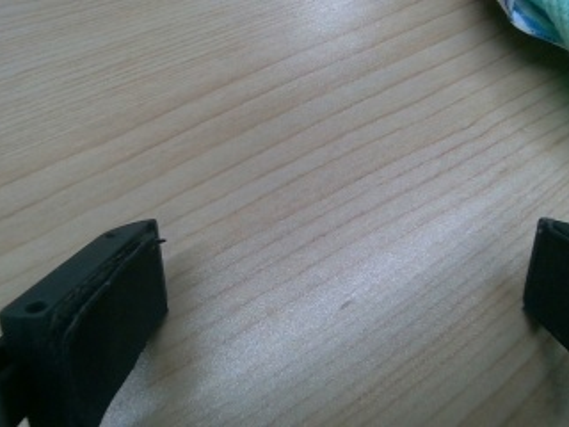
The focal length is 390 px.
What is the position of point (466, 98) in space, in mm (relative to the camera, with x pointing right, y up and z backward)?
(60, 38, -124)

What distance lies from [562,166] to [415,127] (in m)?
0.045

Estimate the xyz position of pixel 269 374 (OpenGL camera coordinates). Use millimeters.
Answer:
(-3, -38, -91)

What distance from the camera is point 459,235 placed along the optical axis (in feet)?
0.339

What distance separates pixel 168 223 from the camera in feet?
0.362

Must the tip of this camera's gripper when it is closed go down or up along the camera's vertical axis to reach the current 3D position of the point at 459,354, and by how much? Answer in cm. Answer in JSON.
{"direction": "down", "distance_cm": 2.6}

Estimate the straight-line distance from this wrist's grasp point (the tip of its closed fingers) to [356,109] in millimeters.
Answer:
44

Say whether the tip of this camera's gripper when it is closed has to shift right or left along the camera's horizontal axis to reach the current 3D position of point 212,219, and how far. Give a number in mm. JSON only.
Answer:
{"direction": "left", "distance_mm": 36}

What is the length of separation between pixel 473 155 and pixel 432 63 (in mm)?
40

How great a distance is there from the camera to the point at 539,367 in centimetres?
8.7

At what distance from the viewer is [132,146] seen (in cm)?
12.3

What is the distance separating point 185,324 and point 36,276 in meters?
0.044

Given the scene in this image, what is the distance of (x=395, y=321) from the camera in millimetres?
94

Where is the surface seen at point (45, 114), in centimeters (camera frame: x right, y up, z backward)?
(-7.9, 3.3, -13.1)

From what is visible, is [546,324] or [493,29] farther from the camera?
[493,29]

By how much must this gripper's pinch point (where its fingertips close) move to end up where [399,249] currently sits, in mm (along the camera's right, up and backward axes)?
(15, -2, 10)

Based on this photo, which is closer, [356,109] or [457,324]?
[457,324]

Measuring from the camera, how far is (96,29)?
149 millimetres

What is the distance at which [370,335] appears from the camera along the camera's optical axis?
0.307ft

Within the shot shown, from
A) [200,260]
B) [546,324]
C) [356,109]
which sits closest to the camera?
[546,324]

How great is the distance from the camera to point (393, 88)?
0.128m

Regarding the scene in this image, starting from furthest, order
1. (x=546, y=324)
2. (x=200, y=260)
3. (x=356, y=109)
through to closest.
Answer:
(x=356, y=109), (x=200, y=260), (x=546, y=324)

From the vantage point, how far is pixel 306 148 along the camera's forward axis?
119 millimetres

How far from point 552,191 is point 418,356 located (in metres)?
0.063

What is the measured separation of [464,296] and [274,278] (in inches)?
1.93

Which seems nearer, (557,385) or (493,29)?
(557,385)

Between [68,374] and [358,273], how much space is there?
0.220 feet
